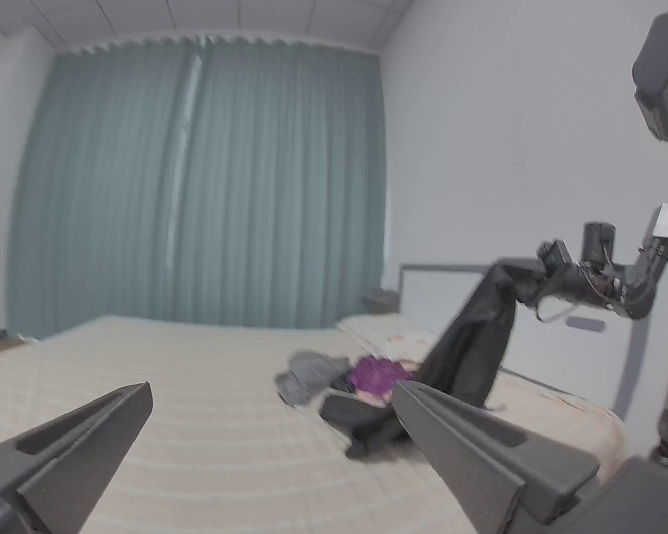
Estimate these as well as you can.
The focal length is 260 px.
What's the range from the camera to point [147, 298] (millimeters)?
1600 millimeters
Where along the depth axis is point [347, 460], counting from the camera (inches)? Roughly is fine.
20 inches
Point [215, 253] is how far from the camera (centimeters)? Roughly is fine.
176 centimeters
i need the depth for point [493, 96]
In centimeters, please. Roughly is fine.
107 centimeters
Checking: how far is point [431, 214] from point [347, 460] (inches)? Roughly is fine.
57 inches
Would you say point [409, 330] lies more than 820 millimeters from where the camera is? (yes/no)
Yes
